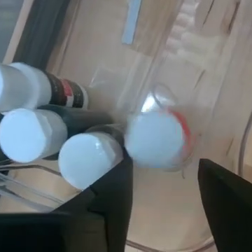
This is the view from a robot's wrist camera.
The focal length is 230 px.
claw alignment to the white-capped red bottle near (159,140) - Left 0.6 cm, then up 1.7 cm.
